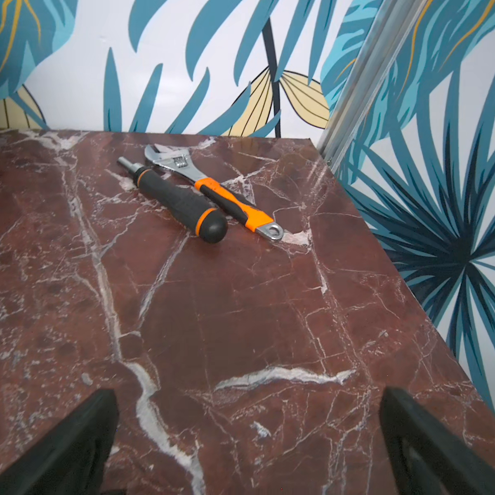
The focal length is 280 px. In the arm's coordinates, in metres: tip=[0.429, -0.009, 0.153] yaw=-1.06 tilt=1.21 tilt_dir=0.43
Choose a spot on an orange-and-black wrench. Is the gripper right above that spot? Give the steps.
Orange-and-black wrench: at (173, 159)
Going straight down, the gripper lands at: (204, 459)
Gap right in the picture ≈ -0.076 m
Gap up in the picture ≈ 0.287 m
Picture right, in the arm's axes = (cos(yaw), sin(yaw)) = (cos(-1.06), sin(-1.06)) = (0.489, -0.872)
Picture up, in the arm's axes = (-sin(yaw), cos(yaw)) = (0.872, 0.489)
Move = gap right × picture right + gap up × picture up = -0.076 × (0.489, -0.872) + 0.287 × (0.872, 0.489) = (0.213, 0.207) m
New position = tip + move = (0.429, -0.009) + (0.213, 0.207) = (0.642, 0.198) m
Length of the move = √(0.213² + 0.207²) = 0.297 m
Lined up (within 0.02 m)? 0.297 ≥ 0.02, so no
